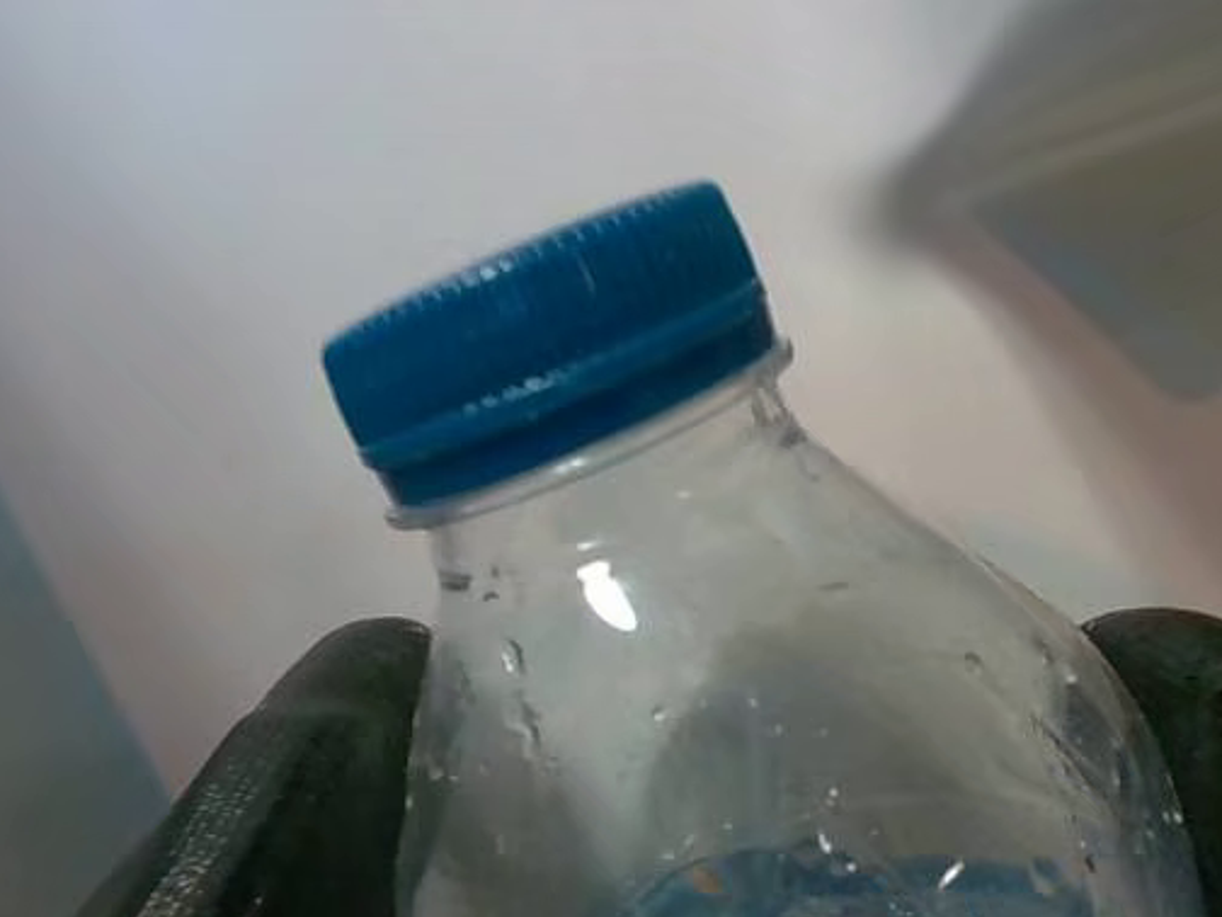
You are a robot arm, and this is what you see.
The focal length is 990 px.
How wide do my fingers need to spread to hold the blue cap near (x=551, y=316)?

1.3 cm

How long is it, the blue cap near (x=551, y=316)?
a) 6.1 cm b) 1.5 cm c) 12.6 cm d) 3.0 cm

d

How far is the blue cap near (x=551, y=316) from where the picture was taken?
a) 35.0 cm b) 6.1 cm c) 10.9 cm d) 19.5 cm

b

